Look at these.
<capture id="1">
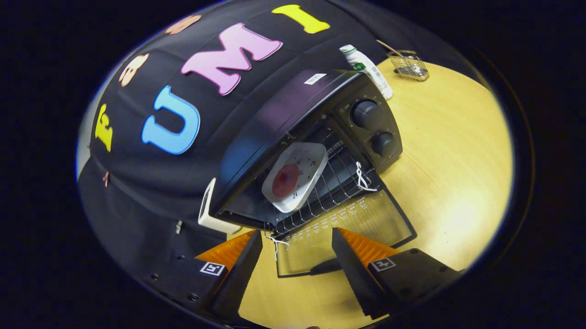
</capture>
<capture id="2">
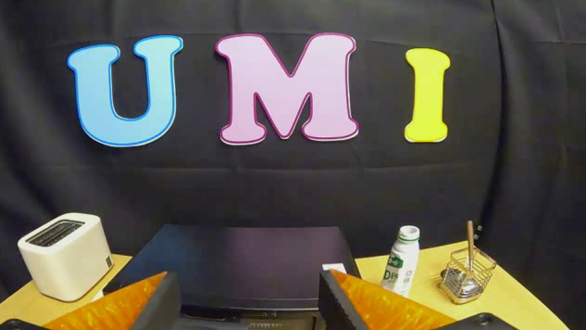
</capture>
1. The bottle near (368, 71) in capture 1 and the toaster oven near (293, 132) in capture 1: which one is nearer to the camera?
The toaster oven
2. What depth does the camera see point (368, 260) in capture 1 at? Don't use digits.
Eight centimetres
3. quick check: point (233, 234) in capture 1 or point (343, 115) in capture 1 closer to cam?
Point (343, 115) in capture 1
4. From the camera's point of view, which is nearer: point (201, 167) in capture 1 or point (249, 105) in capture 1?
Point (249, 105) in capture 1
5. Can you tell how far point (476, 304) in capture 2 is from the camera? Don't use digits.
Forty-seven centimetres
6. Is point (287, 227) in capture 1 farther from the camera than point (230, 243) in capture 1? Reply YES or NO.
YES
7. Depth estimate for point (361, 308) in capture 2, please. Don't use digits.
Eleven centimetres
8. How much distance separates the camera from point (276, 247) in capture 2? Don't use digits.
Forty-six centimetres
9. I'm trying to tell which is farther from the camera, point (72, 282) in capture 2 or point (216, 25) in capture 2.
Point (216, 25) in capture 2
